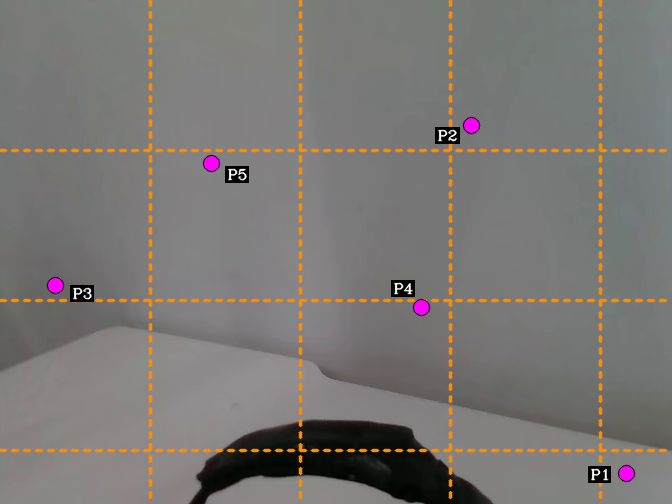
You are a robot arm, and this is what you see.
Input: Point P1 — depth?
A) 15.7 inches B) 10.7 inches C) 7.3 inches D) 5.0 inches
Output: A) 15.7 inches
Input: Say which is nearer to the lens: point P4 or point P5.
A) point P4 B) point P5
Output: A) point P4
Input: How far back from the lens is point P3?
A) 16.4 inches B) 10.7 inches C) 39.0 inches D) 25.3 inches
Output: C) 39.0 inches
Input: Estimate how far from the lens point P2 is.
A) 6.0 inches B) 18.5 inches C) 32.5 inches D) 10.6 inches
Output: B) 18.5 inches
